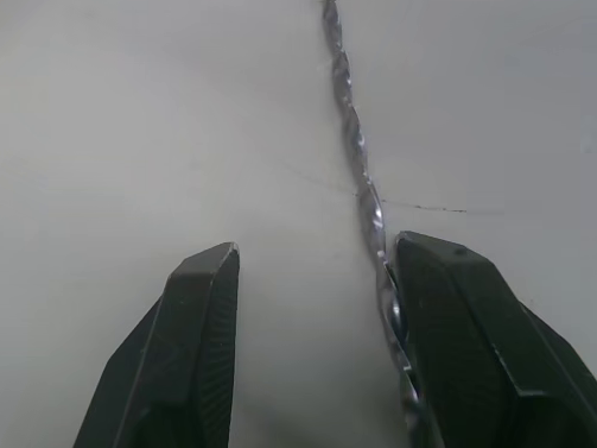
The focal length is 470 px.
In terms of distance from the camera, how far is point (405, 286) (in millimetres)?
92

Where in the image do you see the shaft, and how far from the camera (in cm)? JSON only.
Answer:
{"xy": [354, 139], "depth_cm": 10.8}

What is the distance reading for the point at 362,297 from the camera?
94mm

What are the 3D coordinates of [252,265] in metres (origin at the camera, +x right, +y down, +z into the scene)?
(-0.010, 0.009, 0.098)

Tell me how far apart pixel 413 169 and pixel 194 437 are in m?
0.069

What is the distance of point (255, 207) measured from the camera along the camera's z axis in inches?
4.07

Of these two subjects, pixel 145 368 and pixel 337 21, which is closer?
pixel 145 368

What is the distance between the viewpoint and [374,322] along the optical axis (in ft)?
0.301

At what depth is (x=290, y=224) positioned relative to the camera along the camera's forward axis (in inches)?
3.96

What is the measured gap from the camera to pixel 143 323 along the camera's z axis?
0.230ft

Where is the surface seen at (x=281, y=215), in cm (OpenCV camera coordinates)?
(-0.4, -0.2, 10.2)

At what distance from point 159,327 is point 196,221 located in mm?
40

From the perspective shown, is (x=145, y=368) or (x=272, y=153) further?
(x=272, y=153)

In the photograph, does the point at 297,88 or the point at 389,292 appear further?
the point at 297,88

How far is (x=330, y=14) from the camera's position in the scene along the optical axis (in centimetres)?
12.5

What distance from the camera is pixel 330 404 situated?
8.5cm

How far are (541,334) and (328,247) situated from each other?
4.4 centimetres

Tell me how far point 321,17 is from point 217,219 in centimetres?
6.4
